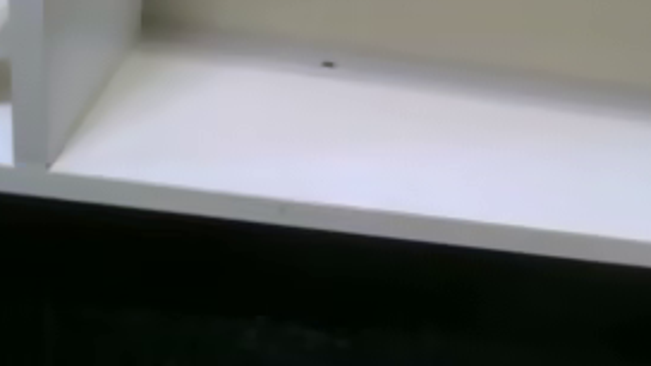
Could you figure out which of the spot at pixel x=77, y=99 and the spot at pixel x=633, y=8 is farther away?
The spot at pixel x=633, y=8.
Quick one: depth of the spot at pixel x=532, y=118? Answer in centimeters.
43.5 cm.
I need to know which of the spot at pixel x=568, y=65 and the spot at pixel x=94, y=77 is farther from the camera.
The spot at pixel x=568, y=65.
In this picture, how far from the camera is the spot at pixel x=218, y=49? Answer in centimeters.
46.2 cm.
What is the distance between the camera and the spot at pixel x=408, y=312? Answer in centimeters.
41.9 cm.
